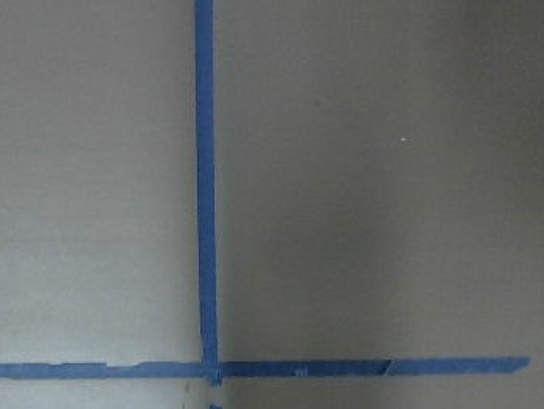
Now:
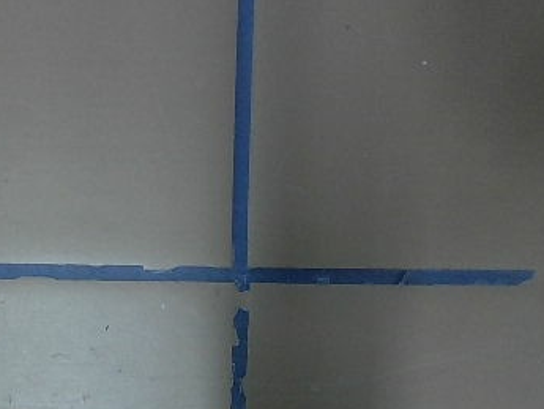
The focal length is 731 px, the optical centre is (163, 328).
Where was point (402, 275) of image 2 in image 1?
[387, 365]
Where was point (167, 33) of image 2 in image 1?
[122, 114]
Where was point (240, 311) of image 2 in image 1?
[212, 408]
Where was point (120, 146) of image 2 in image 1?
[76, 236]
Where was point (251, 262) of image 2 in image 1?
[222, 356]
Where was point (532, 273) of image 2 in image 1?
[528, 360]
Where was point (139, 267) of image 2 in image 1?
[102, 364]
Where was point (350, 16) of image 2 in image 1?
[322, 89]
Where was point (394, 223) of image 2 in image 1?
[377, 310]
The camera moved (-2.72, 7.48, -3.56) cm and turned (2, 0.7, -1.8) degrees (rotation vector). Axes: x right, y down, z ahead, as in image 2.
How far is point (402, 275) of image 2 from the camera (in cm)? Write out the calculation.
Same point in image 1: (387, 365)
Lens distortion: small
Corrected for the turn = (387, 365) rotated by (-2, -0.7, 1.8) degrees = (376, 397)
Parallax in y = 397 - 275 = 122 px
Pixels from centre = 397 - 328 = 69 px
Depth = (focal length × move down - pixels from centre × move ahead) / parallax = (731 × 7.48 - 69 × (-3.56)) / 122 = (5467.88 - (-245.64)) / 122 = 5713.52 / 122 = 46.8 cm
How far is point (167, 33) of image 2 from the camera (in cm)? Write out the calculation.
Same point in image 1: (122, 114)
Lens distortion: small
Corrected for the turn = (122, 114) rotated by (-2, -0.7, 1.8) degrees = (120, 140)
Parallax in y = 140 - 33 = 107 px
Pixels from centre = 140 - 328 = -188 px
Depth = (focal length × move down - pixels from centre × move ahead) / parallax = (731 × 7.48 - (-188) × (-3.56)) / 107 = (5467.88 - 669.28) / 107 = 4798.6 / 107 = 44.8 cm
